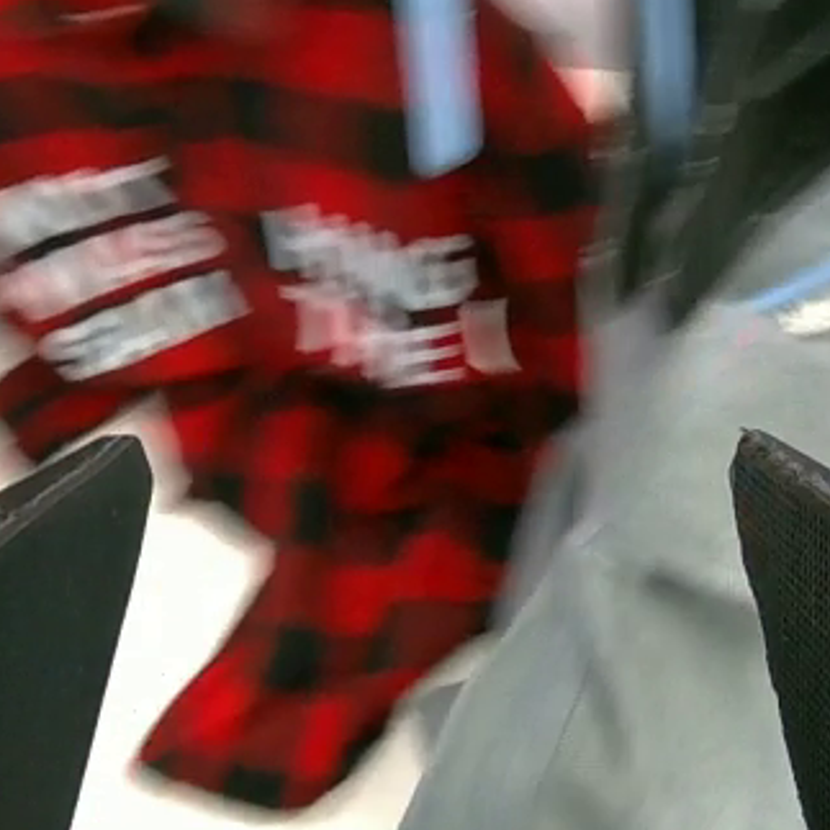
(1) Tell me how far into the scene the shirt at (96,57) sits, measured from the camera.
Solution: ~18.0in
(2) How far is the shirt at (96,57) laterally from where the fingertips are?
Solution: left: 6.0in
